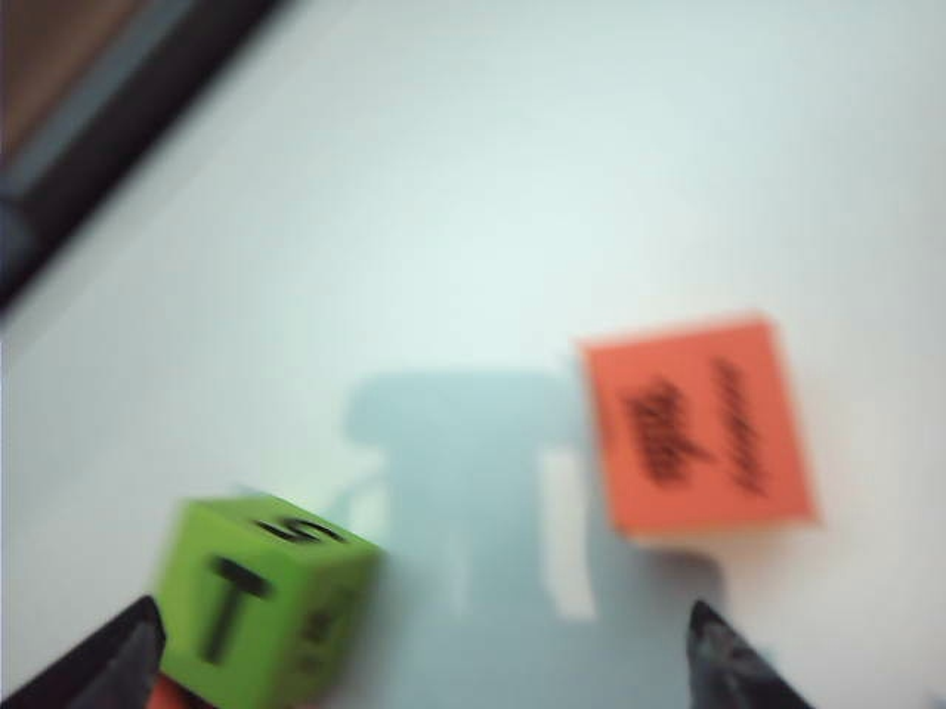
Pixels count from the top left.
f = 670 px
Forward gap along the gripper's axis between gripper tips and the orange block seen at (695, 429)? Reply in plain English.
The forward distance from the fingertips along the tool axis to the orange block seen at (695, 429) is 7.9 cm.

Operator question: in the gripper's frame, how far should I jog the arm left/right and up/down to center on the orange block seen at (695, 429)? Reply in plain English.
The in-plane displacement from the gripper axis to the orange block seen at (695, 429) amounts to 6.3 cm right and 2.1 cm down.

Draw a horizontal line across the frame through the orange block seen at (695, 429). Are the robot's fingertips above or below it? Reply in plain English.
The robot's fingertips appear below the orange block seen at (695, 429) in the frame.

